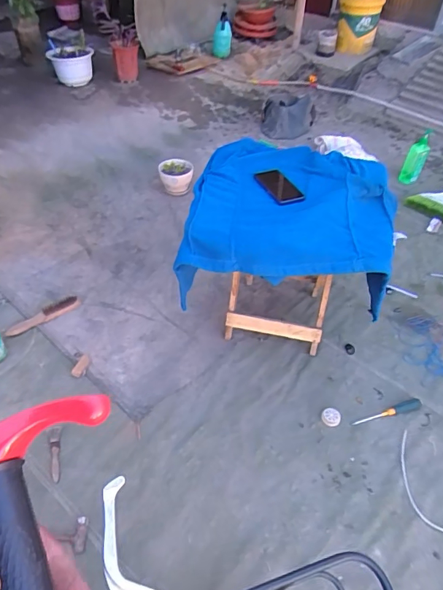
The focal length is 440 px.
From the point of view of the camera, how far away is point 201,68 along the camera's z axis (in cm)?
229.9

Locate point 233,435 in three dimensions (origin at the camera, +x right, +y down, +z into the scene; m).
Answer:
(0.033, 0.383, 1.189)

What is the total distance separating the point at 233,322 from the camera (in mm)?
1343

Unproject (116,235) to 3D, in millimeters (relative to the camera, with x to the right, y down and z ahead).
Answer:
(-420, -240, 1748)

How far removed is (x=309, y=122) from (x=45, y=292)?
147.0 cm

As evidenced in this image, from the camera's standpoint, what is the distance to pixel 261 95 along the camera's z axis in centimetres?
224.8

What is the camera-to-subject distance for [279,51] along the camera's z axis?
7.772ft

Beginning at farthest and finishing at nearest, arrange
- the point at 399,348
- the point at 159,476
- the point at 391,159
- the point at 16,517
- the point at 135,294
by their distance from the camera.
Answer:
the point at 391,159 > the point at 135,294 > the point at 399,348 > the point at 159,476 > the point at 16,517

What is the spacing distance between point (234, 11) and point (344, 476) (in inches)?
85.61

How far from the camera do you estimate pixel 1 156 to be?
6.572 ft

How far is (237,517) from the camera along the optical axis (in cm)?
103.4

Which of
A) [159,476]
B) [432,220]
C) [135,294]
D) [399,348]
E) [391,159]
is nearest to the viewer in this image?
[159,476]

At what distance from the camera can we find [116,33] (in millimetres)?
2286

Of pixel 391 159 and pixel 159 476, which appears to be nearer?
pixel 159 476

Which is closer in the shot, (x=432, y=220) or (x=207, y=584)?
(x=207, y=584)

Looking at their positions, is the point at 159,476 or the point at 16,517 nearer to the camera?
the point at 16,517

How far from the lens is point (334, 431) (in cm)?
117.9

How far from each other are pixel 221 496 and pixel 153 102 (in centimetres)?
198.3

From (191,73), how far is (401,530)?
88.31 inches

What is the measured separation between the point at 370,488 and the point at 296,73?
6.754 feet

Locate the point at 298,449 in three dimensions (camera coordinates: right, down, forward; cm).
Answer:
(20.3, 40.7, 114.7)

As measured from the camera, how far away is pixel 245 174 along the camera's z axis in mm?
1176

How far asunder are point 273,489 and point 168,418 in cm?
34.5
